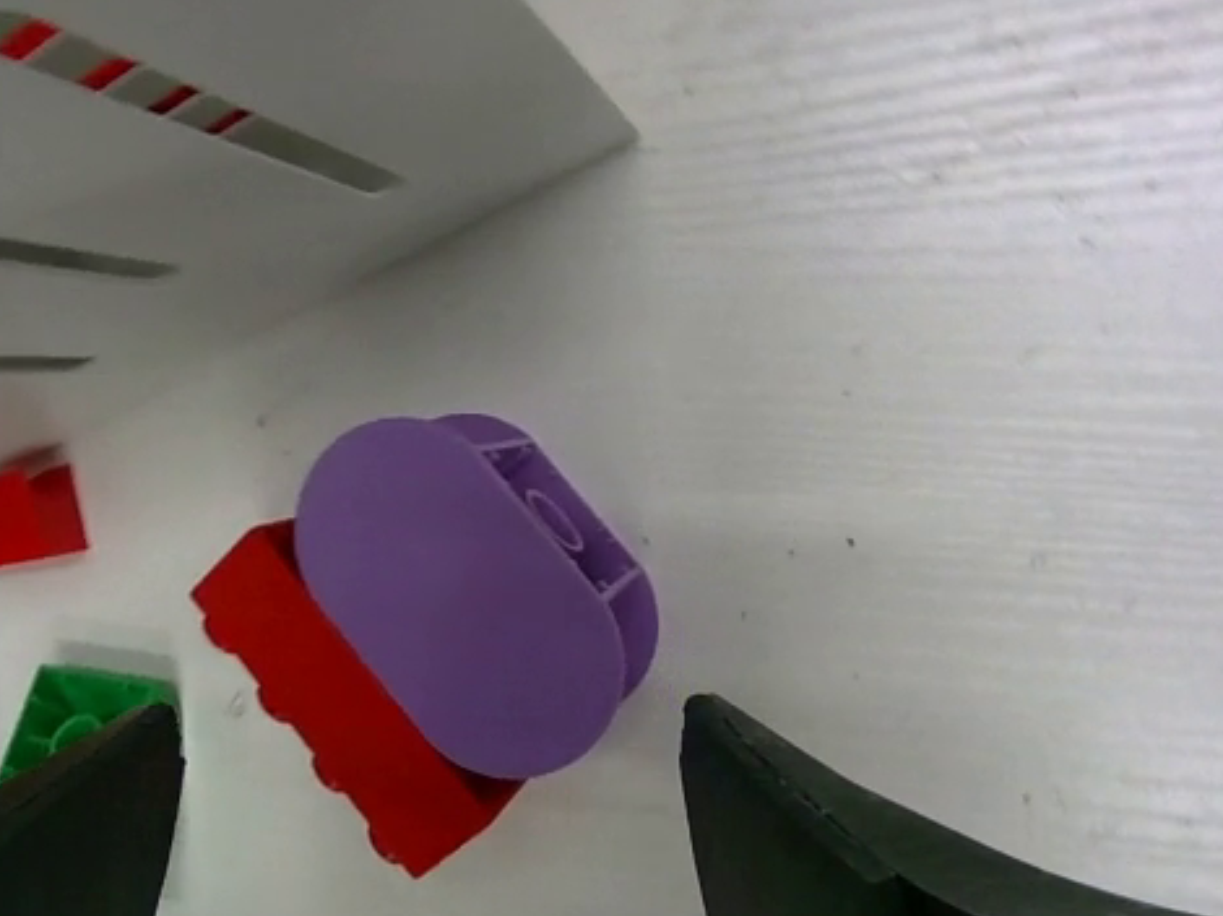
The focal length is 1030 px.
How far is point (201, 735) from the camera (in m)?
0.223
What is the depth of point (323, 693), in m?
0.174
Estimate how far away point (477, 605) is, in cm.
16.2
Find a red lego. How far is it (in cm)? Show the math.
Position in the image: (422, 802)
Endpoints: (221, 560), (470, 840)
Span in pixels = √((470 - 221)² + (840 - 560)²) = 375 px
Physical span ≈ 6.3 cm
Distance = focal length × physical span / span in pixels = 1030 × 6.3 / 375 = 17.3 cm
